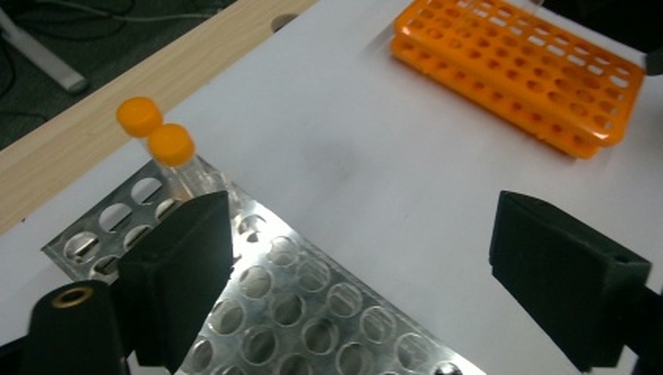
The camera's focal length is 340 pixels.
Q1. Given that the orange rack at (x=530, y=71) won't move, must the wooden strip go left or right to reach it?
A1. right

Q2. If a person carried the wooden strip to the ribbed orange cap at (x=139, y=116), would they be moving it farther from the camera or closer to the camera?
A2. closer

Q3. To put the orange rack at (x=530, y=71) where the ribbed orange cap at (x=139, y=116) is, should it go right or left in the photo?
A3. left

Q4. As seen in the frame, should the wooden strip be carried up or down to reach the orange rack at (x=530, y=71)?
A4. up

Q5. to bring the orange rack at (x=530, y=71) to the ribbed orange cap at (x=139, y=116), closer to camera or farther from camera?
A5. closer

